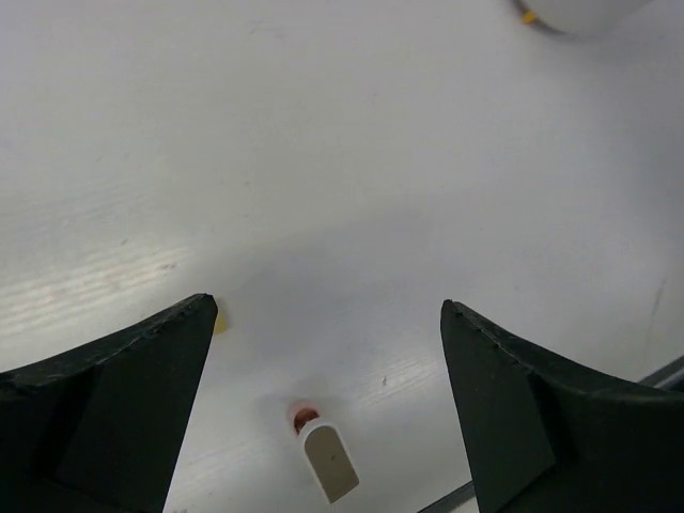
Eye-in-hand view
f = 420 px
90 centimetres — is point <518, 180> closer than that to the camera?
Yep

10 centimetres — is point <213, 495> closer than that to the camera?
Nope

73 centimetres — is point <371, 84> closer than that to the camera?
Yep

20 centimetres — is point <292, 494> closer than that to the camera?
Nope

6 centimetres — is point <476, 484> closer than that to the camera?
Nope

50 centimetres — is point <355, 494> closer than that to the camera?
Yep

